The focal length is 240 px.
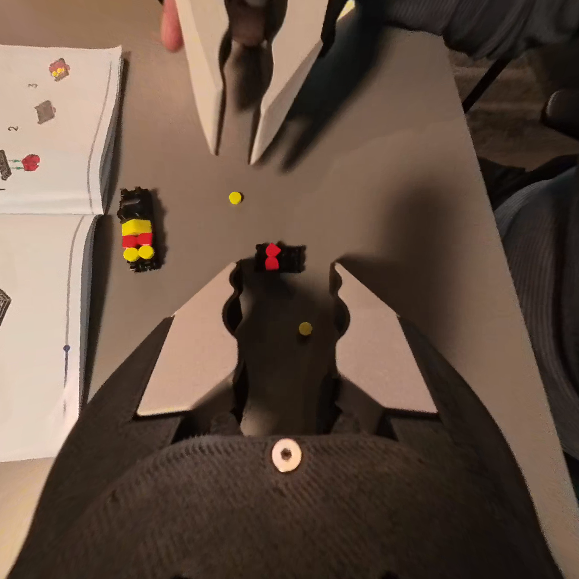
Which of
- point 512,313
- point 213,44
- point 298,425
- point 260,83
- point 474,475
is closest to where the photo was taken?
point 474,475

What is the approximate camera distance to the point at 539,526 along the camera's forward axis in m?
0.045

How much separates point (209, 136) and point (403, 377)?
13.6 centimetres

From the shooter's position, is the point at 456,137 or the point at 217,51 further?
the point at 456,137

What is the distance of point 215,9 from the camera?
0.338 ft

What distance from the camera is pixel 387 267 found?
164 millimetres

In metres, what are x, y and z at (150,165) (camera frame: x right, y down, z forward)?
(-0.095, -0.084, 0.165)

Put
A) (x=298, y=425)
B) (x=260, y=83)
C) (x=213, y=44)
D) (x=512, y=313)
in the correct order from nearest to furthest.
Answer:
1. (x=213, y=44)
2. (x=298, y=425)
3. (x=512, y=313)
4. (x=260, y=83)

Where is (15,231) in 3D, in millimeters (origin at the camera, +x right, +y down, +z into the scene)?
(-153, -33, 136)

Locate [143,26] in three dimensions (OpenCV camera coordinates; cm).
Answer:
(-11.5, -20.7, 19.1)

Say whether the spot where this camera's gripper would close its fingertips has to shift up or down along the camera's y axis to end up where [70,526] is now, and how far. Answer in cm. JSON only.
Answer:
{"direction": "down", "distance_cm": 5.8}

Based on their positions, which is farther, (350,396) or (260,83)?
(260,83)

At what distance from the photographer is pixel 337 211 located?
0.559 ft

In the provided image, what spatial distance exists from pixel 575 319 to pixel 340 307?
0.652 ft

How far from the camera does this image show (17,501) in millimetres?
116

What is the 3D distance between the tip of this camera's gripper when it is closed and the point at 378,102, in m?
0.160

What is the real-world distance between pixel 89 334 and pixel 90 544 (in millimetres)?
128

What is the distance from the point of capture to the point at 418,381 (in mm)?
69

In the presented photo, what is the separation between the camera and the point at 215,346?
0.263 ft

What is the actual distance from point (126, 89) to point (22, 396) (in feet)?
0.682

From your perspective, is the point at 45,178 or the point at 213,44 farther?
the point at 45,178

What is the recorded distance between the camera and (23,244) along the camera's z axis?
0.134 m

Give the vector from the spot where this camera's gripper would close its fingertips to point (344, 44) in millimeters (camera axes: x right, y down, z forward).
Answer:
(47, -195, 56)

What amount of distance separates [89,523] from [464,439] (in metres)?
0.077

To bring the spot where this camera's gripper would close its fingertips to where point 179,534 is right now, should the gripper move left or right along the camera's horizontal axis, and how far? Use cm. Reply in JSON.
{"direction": "left", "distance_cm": 1.8}

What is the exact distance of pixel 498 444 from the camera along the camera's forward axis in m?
0.056
